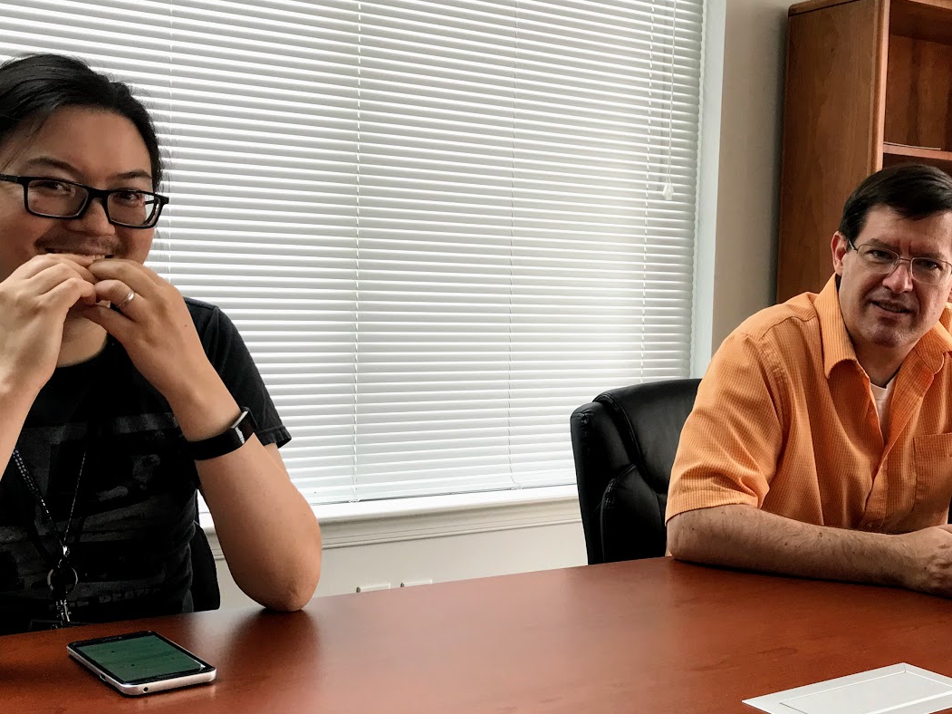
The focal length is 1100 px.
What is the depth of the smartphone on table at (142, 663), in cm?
112.5
